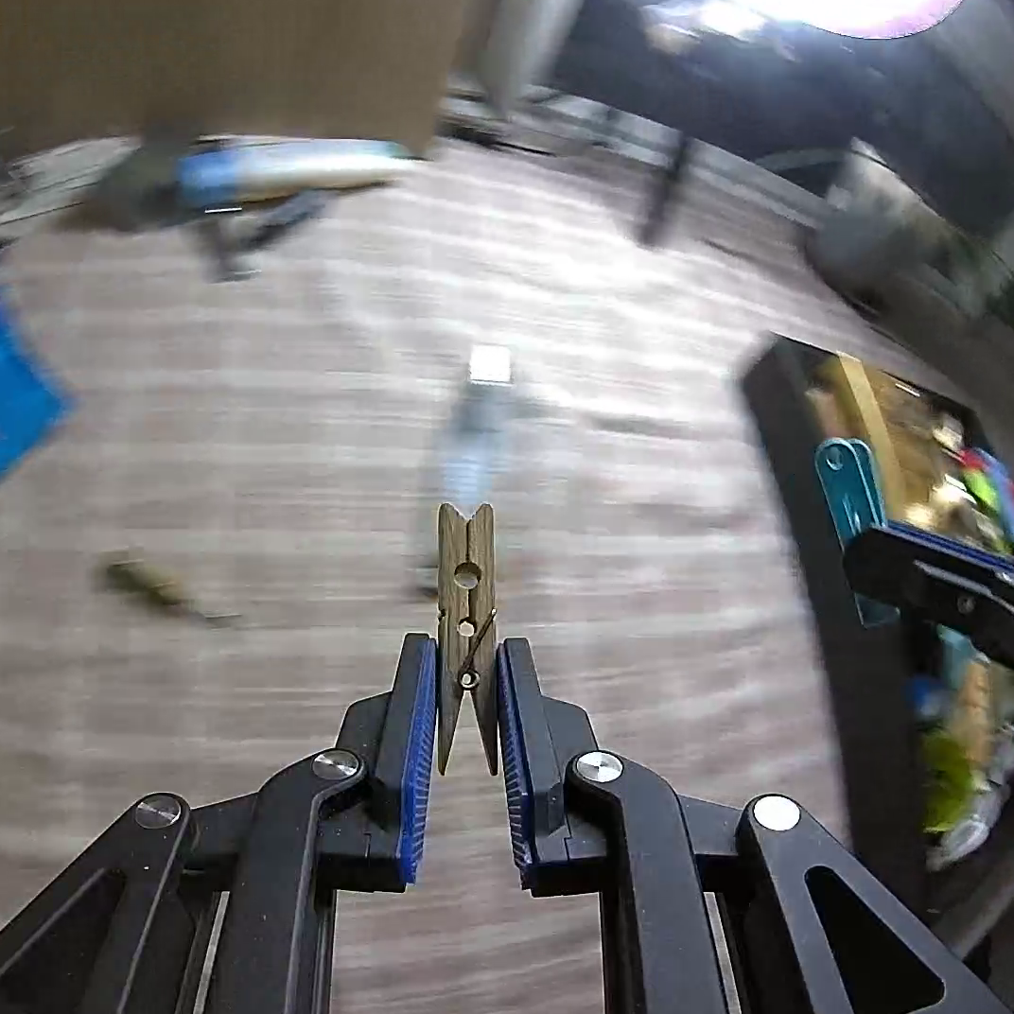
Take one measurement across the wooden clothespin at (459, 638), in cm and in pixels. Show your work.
Actual size ≈ 1.2 cm
Endpoints: (437, 638), (497, 638)
Apparent size = 497 − 437 = 60 px
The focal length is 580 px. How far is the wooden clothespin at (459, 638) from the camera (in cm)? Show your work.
Distance = focal length × actual size ÷ apparent size = 580 × 1.2 ÷ 60 = 11.6 cm
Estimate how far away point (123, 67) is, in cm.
26.0
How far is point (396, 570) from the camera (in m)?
0.23
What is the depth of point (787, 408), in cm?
30.0
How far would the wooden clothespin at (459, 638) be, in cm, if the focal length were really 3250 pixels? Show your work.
Distance = focal length × actual size ÷ apparent size = 3250 × 1.2 ÷ 60 = 65.0 cm
